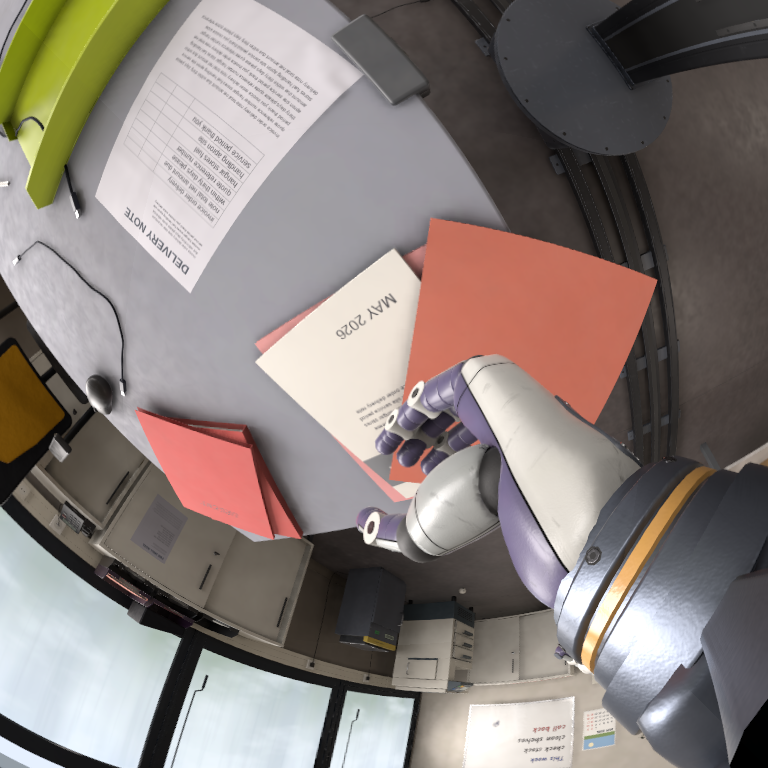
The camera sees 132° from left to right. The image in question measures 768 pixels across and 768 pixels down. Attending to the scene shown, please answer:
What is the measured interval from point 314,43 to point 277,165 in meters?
0.12

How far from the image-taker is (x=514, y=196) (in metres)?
0.83

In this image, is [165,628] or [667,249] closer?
[667,249]

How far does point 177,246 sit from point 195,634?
2326 millimetres

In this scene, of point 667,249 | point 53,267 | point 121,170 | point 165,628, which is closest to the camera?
point 121,170

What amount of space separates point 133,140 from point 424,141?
32.0 centimetres

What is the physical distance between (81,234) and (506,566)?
2.89 meters

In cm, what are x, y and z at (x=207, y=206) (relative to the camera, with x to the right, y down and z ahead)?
(-17.9, -18.0, 27.1)

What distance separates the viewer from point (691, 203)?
65.8 cm

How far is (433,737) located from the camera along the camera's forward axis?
225.3 centimetres

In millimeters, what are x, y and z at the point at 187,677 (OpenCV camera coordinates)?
(-1237, 1848, 1238)

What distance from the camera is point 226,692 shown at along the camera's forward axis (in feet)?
4.55

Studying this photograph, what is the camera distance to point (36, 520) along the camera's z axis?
96.4 cm

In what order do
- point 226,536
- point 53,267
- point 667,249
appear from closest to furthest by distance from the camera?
1. point 53,267
2. point 667,249
3. point 226,536

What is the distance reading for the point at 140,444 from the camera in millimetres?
572

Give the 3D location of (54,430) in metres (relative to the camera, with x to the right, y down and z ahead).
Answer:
(-1.363, 0.192, 0.881)

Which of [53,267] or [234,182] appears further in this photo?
[53,267]

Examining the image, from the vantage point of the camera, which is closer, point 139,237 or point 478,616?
point 139,237

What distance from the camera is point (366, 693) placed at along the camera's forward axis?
2.25 metres

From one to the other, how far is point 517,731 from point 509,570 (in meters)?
2.23

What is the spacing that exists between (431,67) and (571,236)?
2.186 ft

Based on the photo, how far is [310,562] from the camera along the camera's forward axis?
8.454ft

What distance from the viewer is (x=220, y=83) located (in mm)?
191
